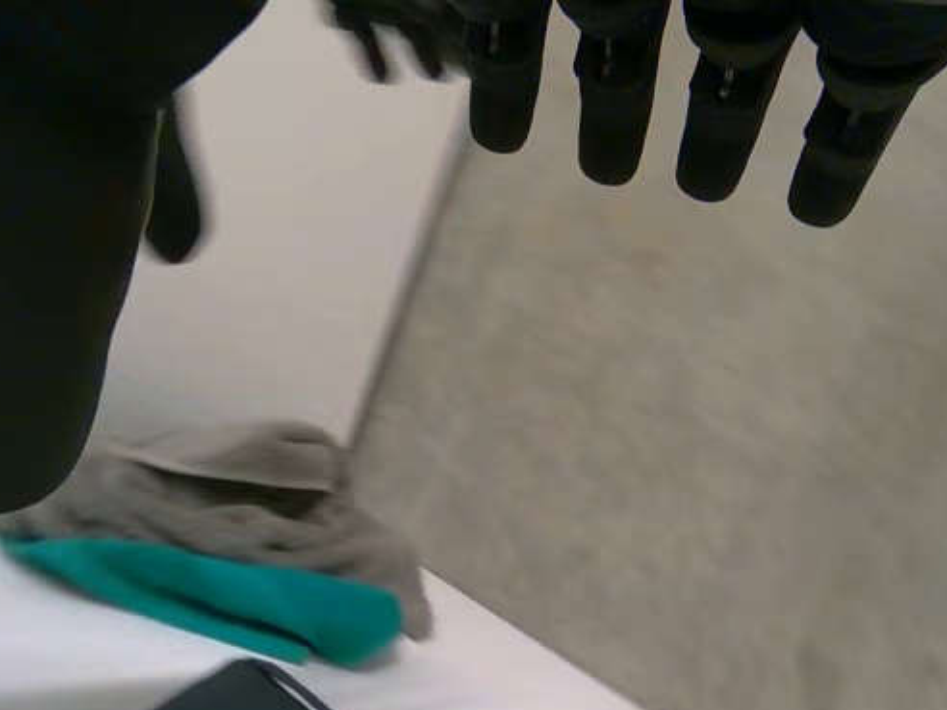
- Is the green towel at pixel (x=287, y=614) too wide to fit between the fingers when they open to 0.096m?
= No.
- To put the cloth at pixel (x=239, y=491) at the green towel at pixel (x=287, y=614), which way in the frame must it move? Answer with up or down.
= down
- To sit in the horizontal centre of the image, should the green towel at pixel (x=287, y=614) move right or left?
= right
